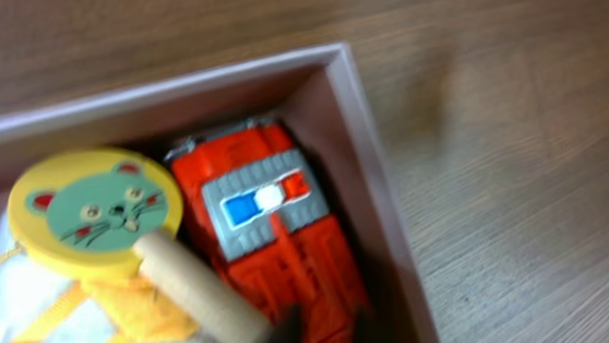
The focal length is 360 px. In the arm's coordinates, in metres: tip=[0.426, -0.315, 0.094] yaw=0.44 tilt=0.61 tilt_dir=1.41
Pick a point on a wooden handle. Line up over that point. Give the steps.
Wooden handle: pixel (227, 317)
Where the gripper would land: (295, 293)
Error right in the picture ≈ -0.023 m
Error up in the picture ≈ -0.005 m
Picture right, in the arm's axes = (cos(yaw), sin(yaw)) = (cos(0.44), sin(0.44)) = (0.905, 0.426)
Picture up, in the arm's axes = (-sin(yaw), cos(yaw)) = (-0.426, 0.905)
Move = error right × picture right + error up × picture up = -0.023 × (0.905, 0.426) + (-0.005) × (-0.426, 0.905) = (-0.019, -0.014) m
Target = tip + move = (0.426, -0.315) + (-0.019, -0.014) = (0.407, -0.329) m
Distance to move = √((-0.019)² + (-0.014)²) = 0.024 m
Already lined up (within 0.02 m)? 0.024 ≥ 0.02, so no
